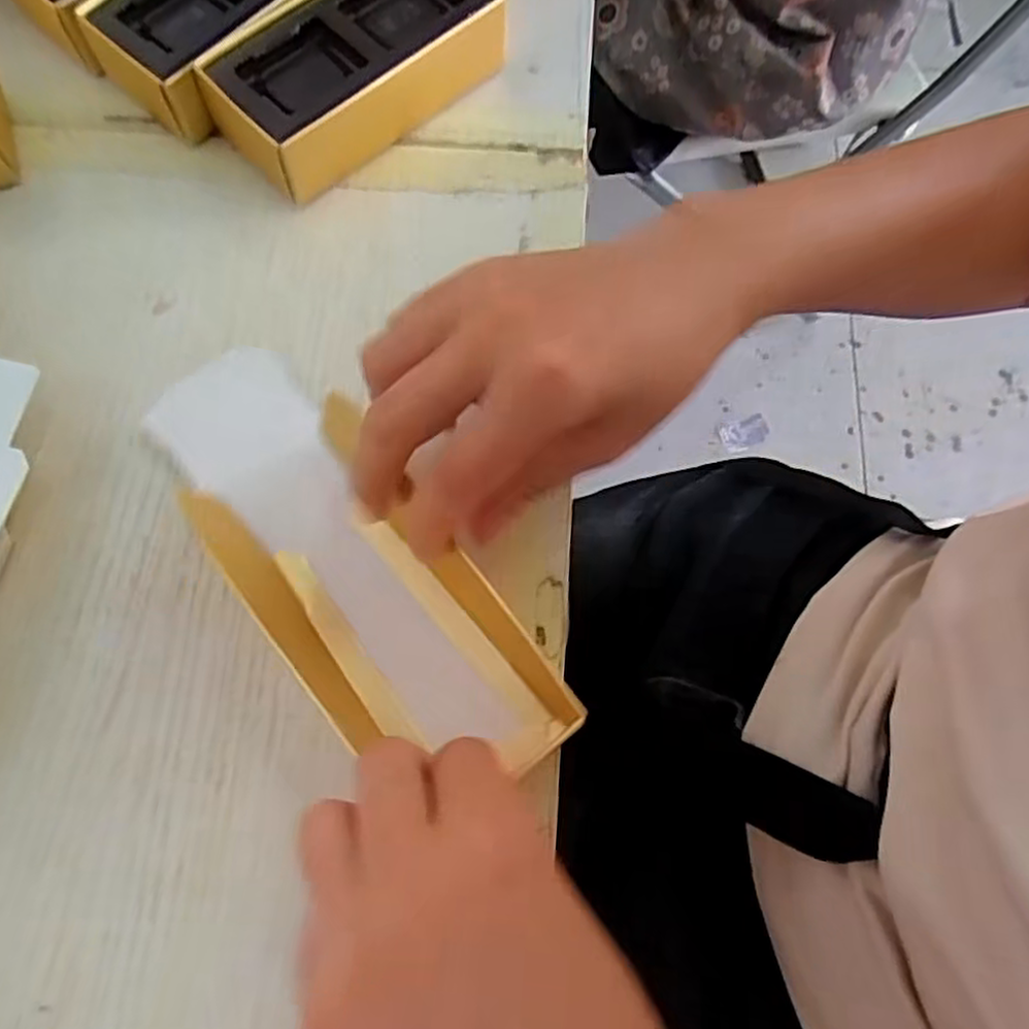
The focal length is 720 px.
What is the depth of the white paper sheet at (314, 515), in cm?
25.0
